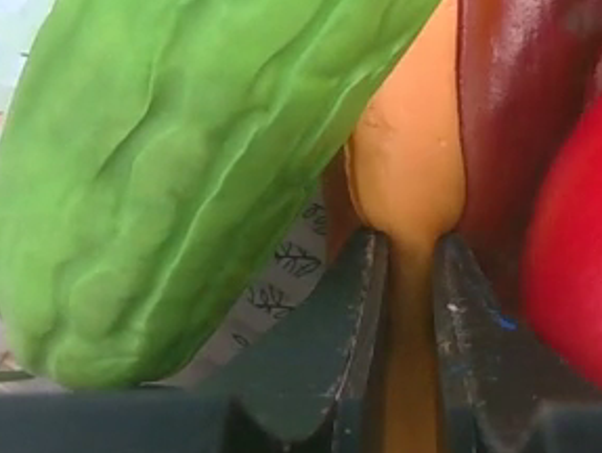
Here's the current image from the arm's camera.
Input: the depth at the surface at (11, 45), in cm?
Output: 16.3 cm.
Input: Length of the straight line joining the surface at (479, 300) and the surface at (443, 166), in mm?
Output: 25 mm.
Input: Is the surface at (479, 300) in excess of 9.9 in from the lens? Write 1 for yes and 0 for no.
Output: 0
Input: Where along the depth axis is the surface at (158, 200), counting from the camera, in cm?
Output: 10.5 cm.
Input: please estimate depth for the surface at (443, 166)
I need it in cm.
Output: 12.3 cm.
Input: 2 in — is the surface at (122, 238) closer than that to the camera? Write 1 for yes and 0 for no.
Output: 0
